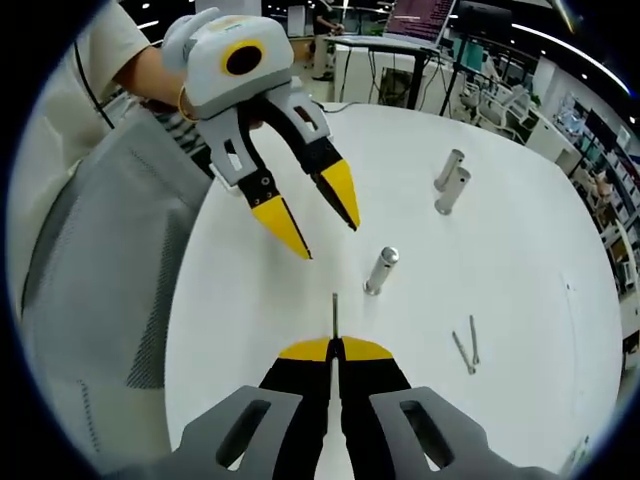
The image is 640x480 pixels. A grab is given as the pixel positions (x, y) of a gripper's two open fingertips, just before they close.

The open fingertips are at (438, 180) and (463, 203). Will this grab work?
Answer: Yes

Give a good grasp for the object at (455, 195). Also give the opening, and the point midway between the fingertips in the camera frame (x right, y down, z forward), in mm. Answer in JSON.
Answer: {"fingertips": [[438, 180], [467, 200]], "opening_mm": 43, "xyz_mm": [149, -66, 221]}

